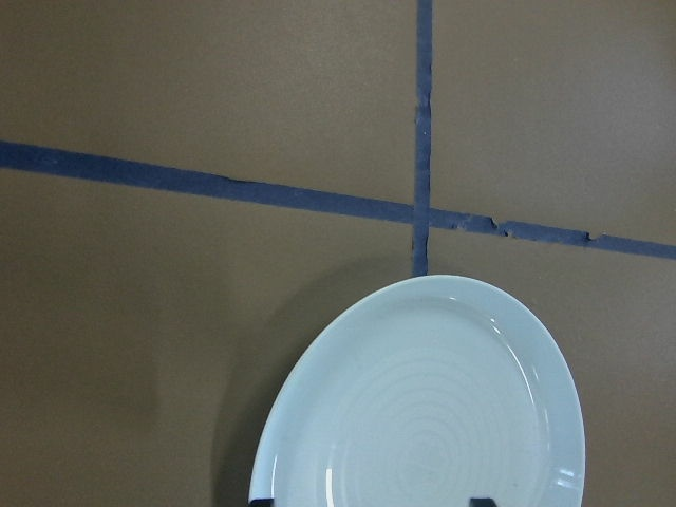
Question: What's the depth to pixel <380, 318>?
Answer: 23.1 cm

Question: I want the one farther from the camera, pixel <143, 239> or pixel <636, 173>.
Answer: pixel <636, 173>

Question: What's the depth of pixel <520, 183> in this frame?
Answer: 28.7 cm

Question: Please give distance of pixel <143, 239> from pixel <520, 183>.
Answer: 20.8 cm

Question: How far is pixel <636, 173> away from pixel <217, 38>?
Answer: 28.7 cm

